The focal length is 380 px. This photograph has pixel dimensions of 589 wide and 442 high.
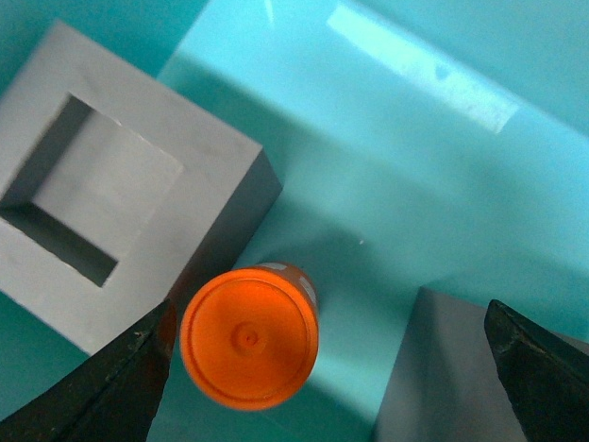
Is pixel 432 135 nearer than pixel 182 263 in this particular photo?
No

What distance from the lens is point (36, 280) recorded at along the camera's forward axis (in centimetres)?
12.3

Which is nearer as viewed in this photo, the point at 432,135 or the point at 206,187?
the point at 206,187

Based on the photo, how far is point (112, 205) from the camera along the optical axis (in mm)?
136

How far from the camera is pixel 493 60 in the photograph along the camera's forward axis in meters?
0.187

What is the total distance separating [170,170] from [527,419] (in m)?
0.127

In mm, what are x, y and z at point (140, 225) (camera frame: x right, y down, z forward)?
(-55, 2, 134)

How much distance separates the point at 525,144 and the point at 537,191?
0.025m

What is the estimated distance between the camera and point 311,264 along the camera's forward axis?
0.197 metres

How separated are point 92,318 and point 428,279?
0.153 metres

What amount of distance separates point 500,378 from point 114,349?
9.1cm

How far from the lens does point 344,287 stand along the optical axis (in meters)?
0.195

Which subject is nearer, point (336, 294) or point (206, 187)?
point (206, 187)

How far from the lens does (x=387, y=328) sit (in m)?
0.191

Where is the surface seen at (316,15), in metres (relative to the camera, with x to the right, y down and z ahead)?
(0.012, -0.113, 0.207)

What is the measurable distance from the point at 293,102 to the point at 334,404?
0.525 ft

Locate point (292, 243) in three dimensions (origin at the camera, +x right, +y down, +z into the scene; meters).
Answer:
(-0.001, 0.012, 0.198)

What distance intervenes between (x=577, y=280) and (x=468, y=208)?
0.065 metres

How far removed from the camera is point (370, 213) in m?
0.197

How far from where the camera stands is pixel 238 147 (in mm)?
124

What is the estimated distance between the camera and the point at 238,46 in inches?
8.21
